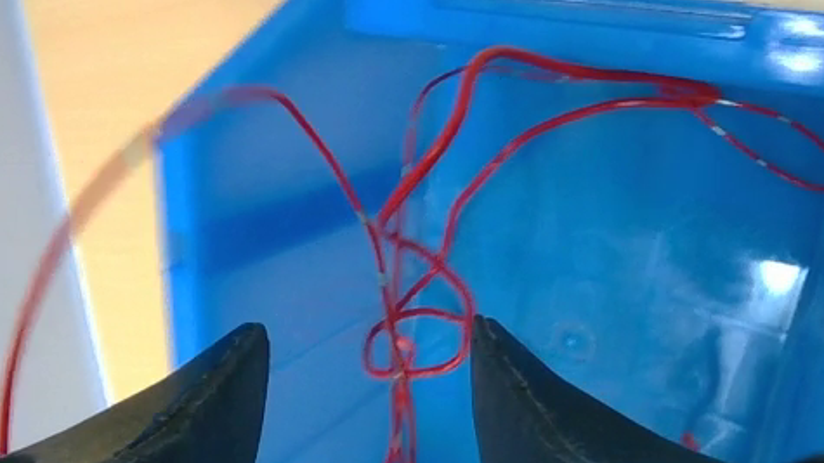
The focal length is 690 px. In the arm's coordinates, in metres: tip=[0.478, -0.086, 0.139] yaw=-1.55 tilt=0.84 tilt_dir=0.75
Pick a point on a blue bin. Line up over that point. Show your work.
Blue bin: at (753, 314)
Where the gripper would land: (568, 233)
Error right in the image ≈ 0.060 m
Error up in the image ≈ -0.018 m
Image right, in the arm's axes = (cos(yaw), sin(yaw)) = (cos(-1.55), sin(-1.55)) = (0.021, -1.000)
Image up, in the arm's axes = (-sin(yaw), cos(yaw)) = (1.000, 0.021)
Move = error right * image right + error up * image up = 0.060 * (0.021, -1.000) + (-0.018) * (1.000, 0.021) = (-0.017, -0.060) m
New position = tip + move = (0.478, -0.086) + (-0.017, -0.060) = (0.461, -0.146) m
Length of the move = sqrt((-0.017)^2 + (-0.060)^2) = 0.062 m
Already lined up (within 0.02 m)? 0.062 >= 0.02, so no
